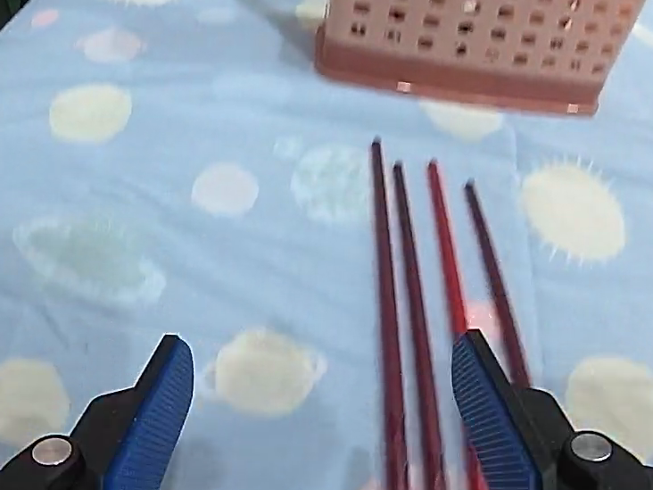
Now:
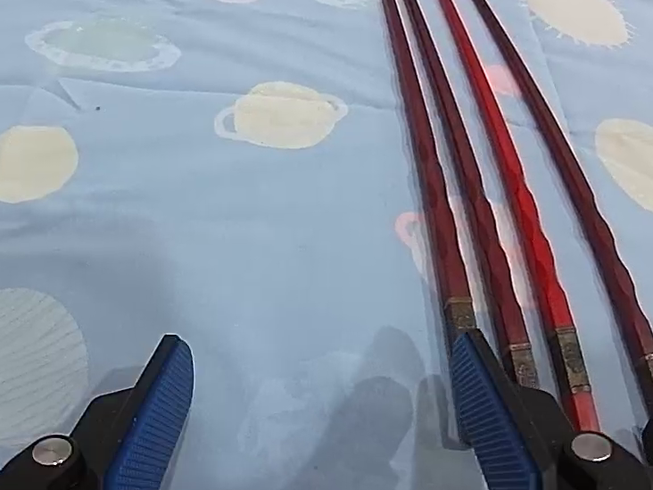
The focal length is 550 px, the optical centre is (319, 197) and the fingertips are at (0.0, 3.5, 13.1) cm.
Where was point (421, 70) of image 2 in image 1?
[403, 313]
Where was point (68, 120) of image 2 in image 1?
[56, 355]
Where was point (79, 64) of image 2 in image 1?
[66, 282]
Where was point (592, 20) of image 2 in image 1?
[590, 226]
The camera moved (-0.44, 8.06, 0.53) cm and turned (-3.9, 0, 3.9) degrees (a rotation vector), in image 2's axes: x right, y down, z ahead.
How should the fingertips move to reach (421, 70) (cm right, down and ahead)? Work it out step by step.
Match in image 1: (403, 313)
Lens distortion: small
Corrected for the turn = (403, 313) rotated by (3.9, 0, -3.9) degrees = (408, 269)
Parallax in y = 269 − 70 = 199 px
Pixels from centre = 269 − 197 = 72 px
Depth = (focal length × move down − pixels from centre × move ahead) / parallax = (550 × 8.06 − 72 × 0.53) / 199 = (4433 − 38.16) / 199 = 4394.84 / 199 = 22.1 cm
Right of the camera = (x − centre x) × depth / focal length = (421 − 319) × 22.1 / 550 = 4.1 cm
Down from the camera = (y − centre y) × depth / focal length = (70 − 197) × 22.1 / 550 = -5.1 cm
From the fingertips = (right, down, depth) − fingertips = (4.1, -5.1, 22.1) − (0.0, 3.5, 13.1) = (4.1, -8.6, 9.0) cm
Would the fingertips close on that exact spot? no
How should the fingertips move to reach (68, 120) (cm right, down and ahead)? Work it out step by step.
Match in image 1: (56, 355)
Lens distortion: too large to triangulate
Depth by eye ≈ 18.2 cm
Right of the camera ≈ -9.0 cm
Down from the camera ≈ -2.8 cm
From the fingertips = (right, down, depth) − fingertips = (-9.0, -2.8, 18.2) − (0.0, 3.5, 13.1) = (-9.0, -6.3, 5.1) cm
Would the fingertips close on that exact spot? no
